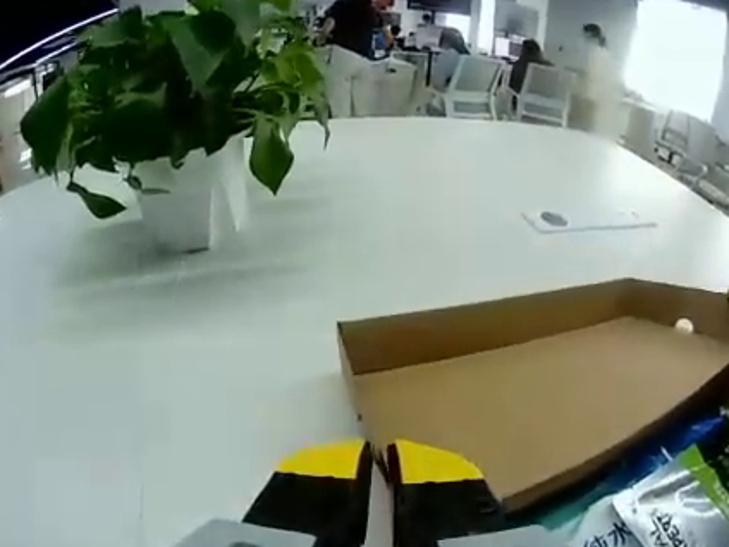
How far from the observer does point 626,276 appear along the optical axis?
0.372 meters

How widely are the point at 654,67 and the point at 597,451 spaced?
17.619 ft

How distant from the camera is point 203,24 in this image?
22.5cm

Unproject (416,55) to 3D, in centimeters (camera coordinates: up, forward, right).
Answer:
(193.3, 278.4, 44.6)

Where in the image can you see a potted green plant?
[186,117]

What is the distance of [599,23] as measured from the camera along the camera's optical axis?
355.9 centimetres

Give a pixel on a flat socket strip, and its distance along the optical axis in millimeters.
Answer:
[590, 221], 480 millimeters

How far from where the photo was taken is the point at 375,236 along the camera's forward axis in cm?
42.8

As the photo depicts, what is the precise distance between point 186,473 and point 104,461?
0.075 meters

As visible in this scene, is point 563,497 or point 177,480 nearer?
point 563,497

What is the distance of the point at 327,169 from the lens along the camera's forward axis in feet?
1.963

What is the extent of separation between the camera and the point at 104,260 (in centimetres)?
39.0

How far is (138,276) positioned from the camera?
0.367 metres

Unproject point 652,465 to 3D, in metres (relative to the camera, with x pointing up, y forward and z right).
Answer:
(-0.117, 0.144, 0.173)

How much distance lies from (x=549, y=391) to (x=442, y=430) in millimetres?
75

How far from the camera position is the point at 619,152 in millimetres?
857

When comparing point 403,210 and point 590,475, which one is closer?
point 590,475

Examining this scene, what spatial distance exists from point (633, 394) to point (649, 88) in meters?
5.219
